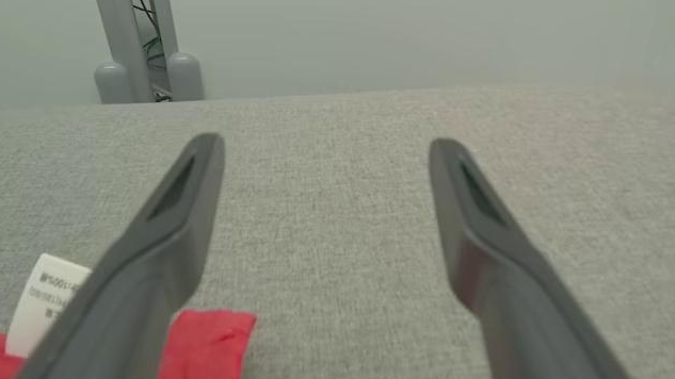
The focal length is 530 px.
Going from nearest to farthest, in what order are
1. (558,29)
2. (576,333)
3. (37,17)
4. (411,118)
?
(576,333)
(411,118)
(37,17)
(558,29)

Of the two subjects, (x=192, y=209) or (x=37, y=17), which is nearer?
(x=192, y=209)

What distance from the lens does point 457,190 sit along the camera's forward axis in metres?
0.092

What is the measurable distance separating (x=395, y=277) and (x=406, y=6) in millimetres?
489

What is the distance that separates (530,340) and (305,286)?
4.94 inches

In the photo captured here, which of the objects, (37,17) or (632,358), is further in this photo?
(37,17)

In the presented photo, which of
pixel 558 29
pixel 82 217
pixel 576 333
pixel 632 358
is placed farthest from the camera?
pixel 558 29

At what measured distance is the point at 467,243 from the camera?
84mm

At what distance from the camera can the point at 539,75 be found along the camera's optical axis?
677 millimetres

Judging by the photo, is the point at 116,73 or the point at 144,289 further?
the point at 116,73

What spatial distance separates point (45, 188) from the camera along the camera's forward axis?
0.235 metres

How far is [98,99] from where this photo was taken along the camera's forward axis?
64.1cm

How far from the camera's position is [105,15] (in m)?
0.584

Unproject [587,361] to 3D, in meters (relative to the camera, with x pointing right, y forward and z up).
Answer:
(0.031, 0.065, -0.021)

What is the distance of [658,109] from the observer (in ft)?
0.992

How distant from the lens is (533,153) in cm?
25.9

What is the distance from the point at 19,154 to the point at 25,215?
0.189 ft

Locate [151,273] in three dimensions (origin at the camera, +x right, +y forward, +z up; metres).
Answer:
(-0.027, 0.075, -0.012)

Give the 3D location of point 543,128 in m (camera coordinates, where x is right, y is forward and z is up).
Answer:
(0.112, 0.281, 0.034)

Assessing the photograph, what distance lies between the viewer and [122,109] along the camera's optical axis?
12.00 inches

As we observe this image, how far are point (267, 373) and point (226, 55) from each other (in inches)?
20.90

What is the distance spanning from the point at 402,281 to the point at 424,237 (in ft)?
0.085

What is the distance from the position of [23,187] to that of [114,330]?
0.207 m
